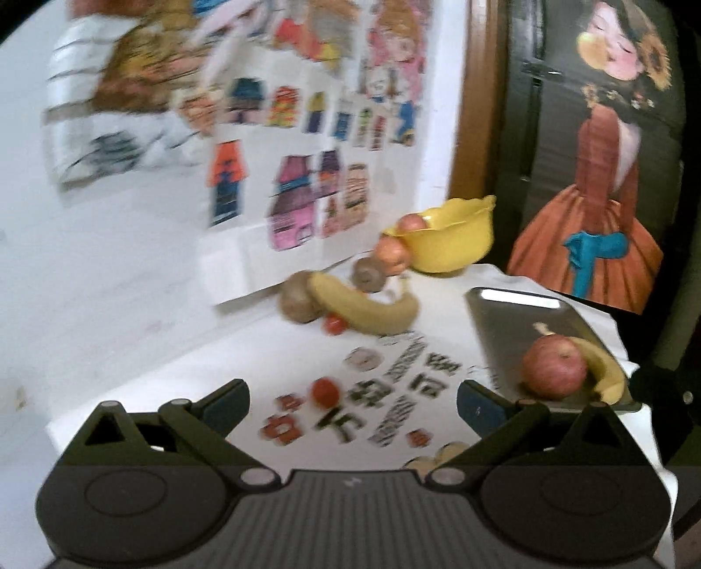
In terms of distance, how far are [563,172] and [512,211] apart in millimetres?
211

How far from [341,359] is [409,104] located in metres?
0.508

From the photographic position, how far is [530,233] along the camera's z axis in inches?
33.84

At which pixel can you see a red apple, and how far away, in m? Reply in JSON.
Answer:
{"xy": [554, 367], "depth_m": 0.270}

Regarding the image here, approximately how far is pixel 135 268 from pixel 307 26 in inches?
12.47

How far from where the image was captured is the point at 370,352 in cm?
34.4

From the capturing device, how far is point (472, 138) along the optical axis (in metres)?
0.632

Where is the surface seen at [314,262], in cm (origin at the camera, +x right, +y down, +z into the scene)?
(-5.0, -5.4, 42.5)

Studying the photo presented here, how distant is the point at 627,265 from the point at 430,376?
98.2cm

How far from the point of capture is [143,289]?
23.4 cm

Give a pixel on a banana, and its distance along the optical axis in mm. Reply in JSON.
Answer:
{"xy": [607, 370], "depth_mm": 286}

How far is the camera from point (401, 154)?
22.99 inches

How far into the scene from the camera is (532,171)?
784 millimetres

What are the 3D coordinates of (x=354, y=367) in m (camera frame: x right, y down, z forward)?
(0.002, 0.062, 0.316)

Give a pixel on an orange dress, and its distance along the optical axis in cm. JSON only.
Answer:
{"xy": [605, 175], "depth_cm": 71.3}

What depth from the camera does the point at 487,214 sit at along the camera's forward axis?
0.515 m

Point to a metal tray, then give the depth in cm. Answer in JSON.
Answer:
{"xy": [504, 307], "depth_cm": 49.8}

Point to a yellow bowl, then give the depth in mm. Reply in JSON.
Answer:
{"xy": [451, 239], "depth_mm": 511}

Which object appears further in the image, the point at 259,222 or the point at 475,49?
the point at 475,49

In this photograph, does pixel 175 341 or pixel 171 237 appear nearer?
pixel 171 237

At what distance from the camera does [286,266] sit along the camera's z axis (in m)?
0.380
